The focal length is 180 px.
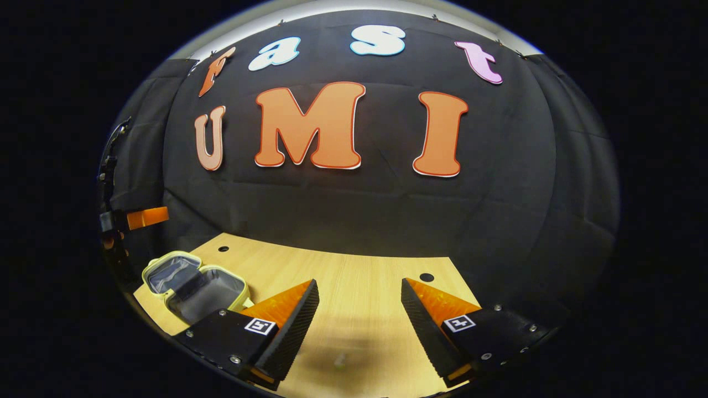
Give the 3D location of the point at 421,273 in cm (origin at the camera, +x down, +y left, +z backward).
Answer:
(28.2, -23.7, -55.9)

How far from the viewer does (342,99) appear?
42.3 centimetres

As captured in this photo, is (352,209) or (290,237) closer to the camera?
(352,209)

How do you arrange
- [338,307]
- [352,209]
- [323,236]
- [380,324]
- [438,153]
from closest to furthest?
1. [380,324]
2. [338,307]
3. [438,153]
4. [352,209]
5. [323,236]

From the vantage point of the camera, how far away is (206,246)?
0.603 meters

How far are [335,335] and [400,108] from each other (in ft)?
2.309

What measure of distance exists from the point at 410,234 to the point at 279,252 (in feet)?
1.724

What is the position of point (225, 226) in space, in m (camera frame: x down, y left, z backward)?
(0.120, 0.618, -0.682)

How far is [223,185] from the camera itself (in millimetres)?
585

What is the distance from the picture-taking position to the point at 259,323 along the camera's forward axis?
0.219 feet

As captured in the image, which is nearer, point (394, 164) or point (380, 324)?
point (380, 324)

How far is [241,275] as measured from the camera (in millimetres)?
487

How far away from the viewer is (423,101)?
0.409m

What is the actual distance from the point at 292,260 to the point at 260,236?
0.204 m

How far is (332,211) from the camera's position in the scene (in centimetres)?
59.3

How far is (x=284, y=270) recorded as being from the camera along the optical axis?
1.834 ft

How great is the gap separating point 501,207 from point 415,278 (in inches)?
18.05

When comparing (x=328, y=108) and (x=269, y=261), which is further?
(x=269, y=261)

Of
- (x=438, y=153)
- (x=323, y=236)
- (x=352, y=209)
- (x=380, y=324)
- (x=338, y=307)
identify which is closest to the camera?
(x=380, y=324)

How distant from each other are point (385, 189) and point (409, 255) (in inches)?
12.89

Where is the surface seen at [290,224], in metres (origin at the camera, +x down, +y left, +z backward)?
(0.085, 0.244, -0.634)

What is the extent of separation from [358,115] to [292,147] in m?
0.223

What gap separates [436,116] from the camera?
1.399ft
